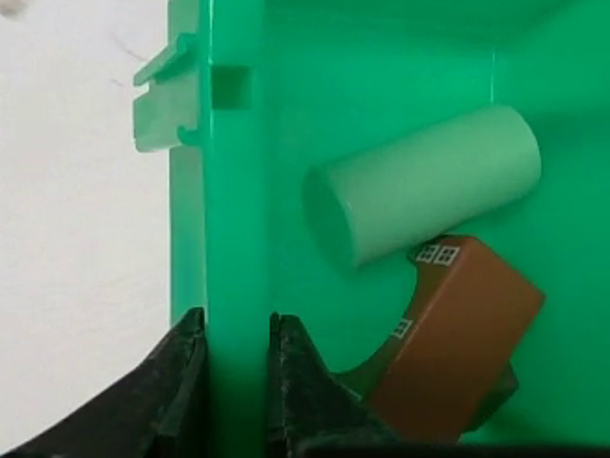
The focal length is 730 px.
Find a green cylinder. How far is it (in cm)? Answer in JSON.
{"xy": [398, 194], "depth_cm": 18.9}
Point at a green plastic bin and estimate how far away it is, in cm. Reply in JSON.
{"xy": [348, 15], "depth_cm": 19.8}
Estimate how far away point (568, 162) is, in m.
0.195
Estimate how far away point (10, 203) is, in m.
0.358
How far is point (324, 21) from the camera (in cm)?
19.9
